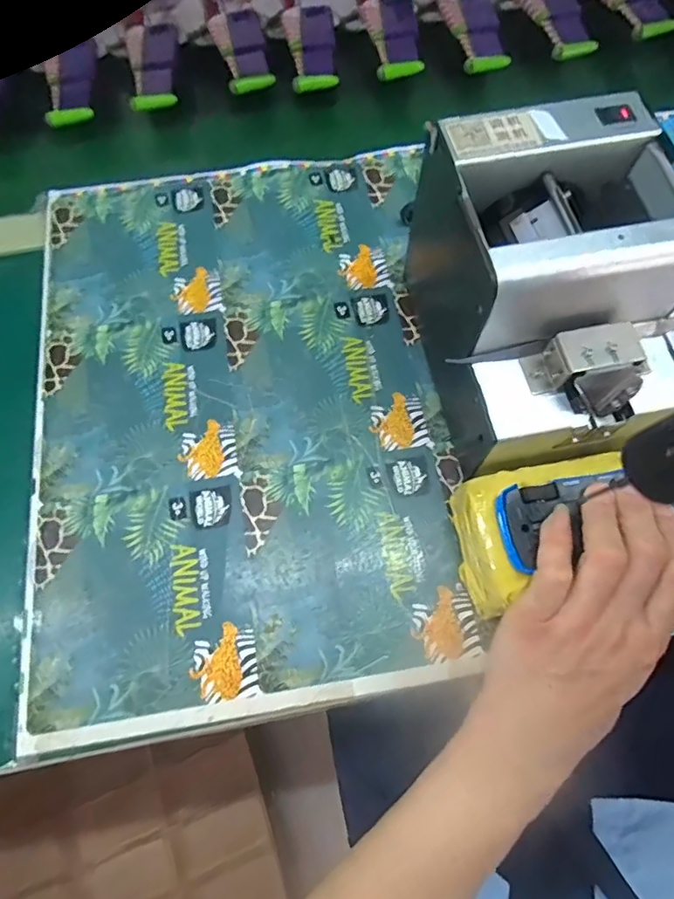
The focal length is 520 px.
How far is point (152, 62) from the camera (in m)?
0.497
